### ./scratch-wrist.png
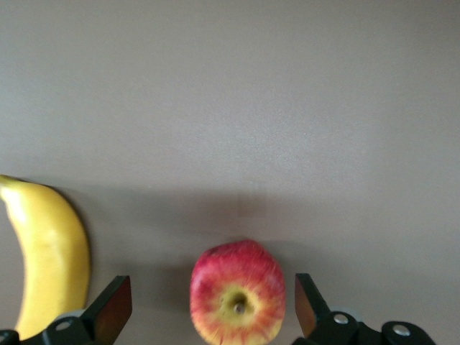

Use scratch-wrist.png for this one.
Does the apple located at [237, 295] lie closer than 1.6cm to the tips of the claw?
no
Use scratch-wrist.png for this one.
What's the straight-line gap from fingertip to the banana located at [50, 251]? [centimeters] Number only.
13.5
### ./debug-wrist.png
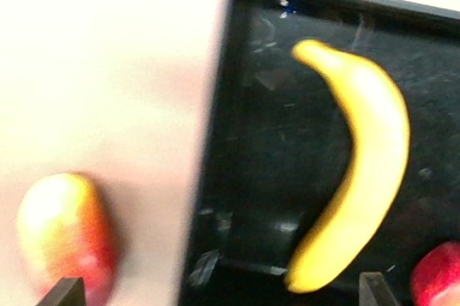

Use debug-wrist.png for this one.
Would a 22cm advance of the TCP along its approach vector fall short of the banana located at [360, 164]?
no
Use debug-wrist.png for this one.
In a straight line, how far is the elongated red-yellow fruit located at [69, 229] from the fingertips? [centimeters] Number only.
23.5
